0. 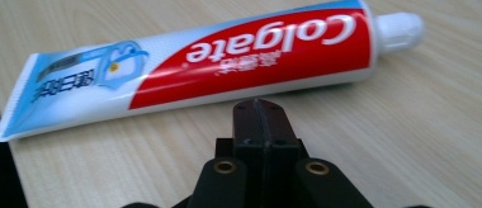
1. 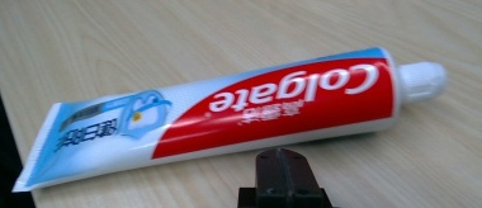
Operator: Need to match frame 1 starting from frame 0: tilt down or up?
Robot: up
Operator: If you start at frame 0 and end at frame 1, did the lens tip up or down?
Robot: up
